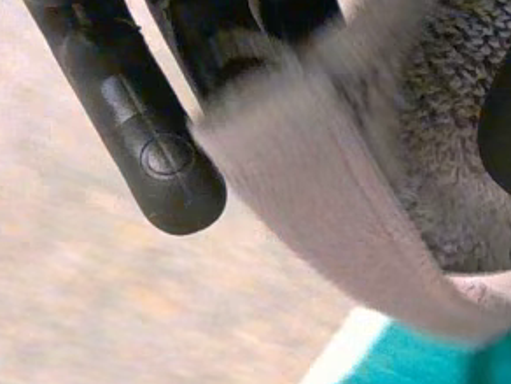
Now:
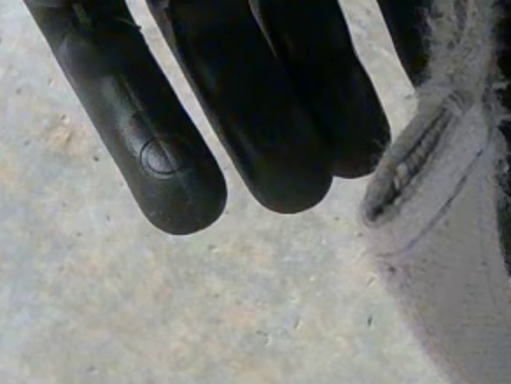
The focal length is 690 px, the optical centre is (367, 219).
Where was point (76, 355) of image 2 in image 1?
out of view
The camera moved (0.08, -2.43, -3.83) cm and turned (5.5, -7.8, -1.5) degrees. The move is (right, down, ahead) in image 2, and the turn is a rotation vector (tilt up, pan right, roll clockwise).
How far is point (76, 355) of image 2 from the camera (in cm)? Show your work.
Match in image 1: out of view, so can't triangulate
Depth ≈ 59.1 cm
